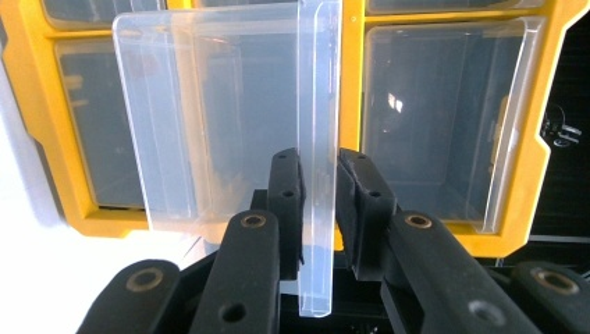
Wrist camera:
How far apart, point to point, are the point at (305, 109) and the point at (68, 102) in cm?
18.5 centimetres
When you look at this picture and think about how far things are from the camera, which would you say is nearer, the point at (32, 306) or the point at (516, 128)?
The point at (516, 128)
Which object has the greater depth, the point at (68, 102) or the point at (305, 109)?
The point at (68, 102)
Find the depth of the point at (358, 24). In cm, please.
15.8 centimetres
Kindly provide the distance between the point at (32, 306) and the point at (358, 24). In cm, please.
27.5 centimetres
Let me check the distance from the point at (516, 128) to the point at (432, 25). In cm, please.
7.0 centimetres
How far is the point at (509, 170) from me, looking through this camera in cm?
16.0 centimetres
